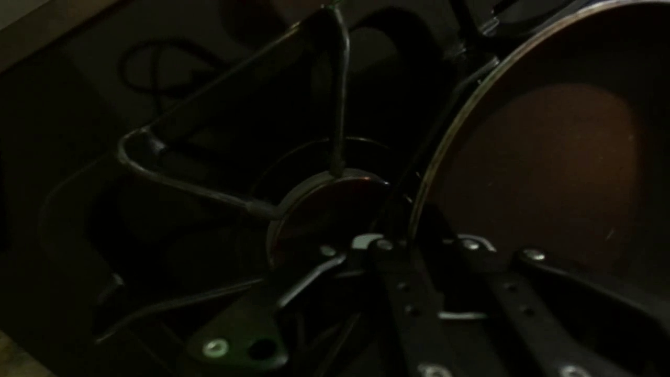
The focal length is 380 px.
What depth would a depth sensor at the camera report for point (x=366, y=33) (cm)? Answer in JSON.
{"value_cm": 20.9}

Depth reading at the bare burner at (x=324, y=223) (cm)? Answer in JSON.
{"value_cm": 20.3}

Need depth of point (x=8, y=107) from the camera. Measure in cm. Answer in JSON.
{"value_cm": 17.8}

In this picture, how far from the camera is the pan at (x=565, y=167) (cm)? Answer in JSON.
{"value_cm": 17.4}

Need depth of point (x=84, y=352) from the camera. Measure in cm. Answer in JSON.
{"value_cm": 21.5}

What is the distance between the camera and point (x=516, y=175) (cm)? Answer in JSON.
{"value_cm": 17.1}

